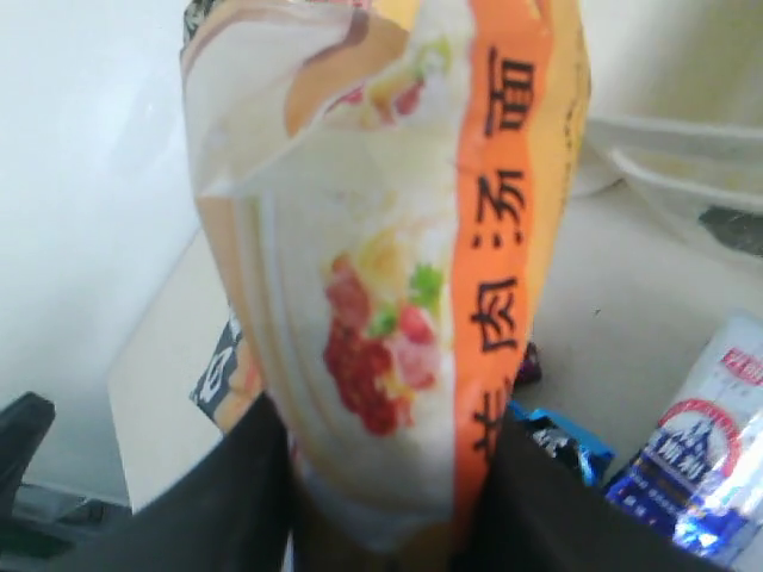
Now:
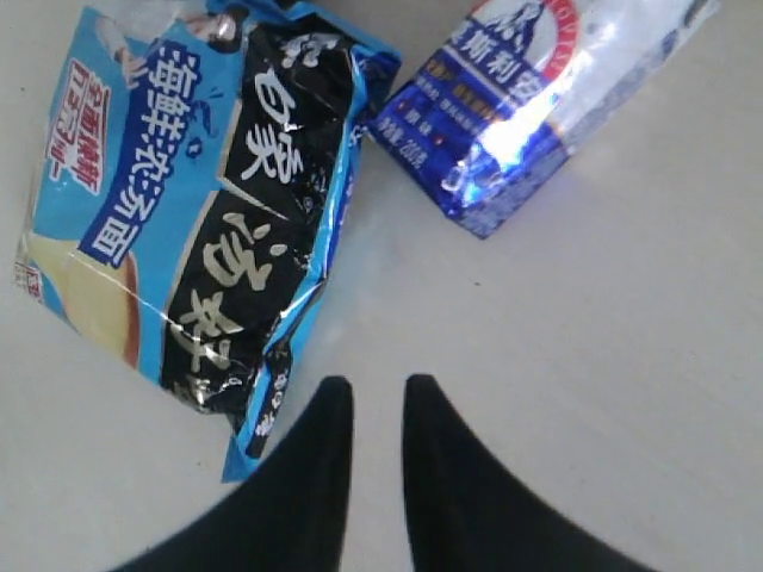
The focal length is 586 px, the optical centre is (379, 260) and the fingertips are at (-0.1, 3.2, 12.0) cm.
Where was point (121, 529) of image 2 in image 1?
out of view
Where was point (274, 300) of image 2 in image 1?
out of view
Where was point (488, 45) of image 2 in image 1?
[677, 450]
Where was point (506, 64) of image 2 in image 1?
[692, 465]
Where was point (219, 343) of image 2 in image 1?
out of view
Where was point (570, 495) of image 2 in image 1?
out of view
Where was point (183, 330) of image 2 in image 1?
out of view
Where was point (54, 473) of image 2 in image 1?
out of view
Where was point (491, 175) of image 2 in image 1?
[697, 548]
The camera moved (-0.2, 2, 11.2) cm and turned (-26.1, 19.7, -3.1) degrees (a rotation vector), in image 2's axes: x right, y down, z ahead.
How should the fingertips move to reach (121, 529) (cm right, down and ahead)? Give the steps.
In image 1: out of view, so can't triangulate
Depth: about 24.9 cm
Right of the camera: about -10.8 cm
Down from the camera: about 11.3 cm
From the fingertips = (right, down, depth) - fingertips = (-10.8, 11.3, 24.9) - (-0.1, 3.2, 12.0) = (-10.7, 8.1, 12.9) cm
Between the fingers? no
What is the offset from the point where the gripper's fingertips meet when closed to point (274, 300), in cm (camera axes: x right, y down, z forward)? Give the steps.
In image 1: out of view, so can't triangulate
Depth: about 19.6 cm
Right of the camera = (x - centre x) * depth / focal length = (274 - 379) * 19.6 / 586 = -3.5 cm
Down from the camera = (y - centre y) * depth / focal length = (300 - 260) * 19.6 / 586 = 1.3 cm
From the fingertips = (right, down, depth) - fingertips = (-3.5, 1.3, 19.6) - (-0.1, 3.2, 12.0) = (-3.4, -1.9, 7.6) cm
Between the fingers? no
